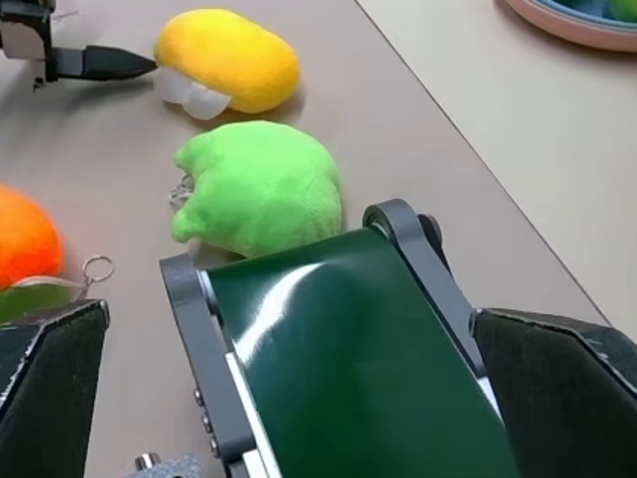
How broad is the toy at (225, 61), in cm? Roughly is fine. 6 cm
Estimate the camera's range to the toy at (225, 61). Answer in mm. 377 mm
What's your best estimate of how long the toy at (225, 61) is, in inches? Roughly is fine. 4 in
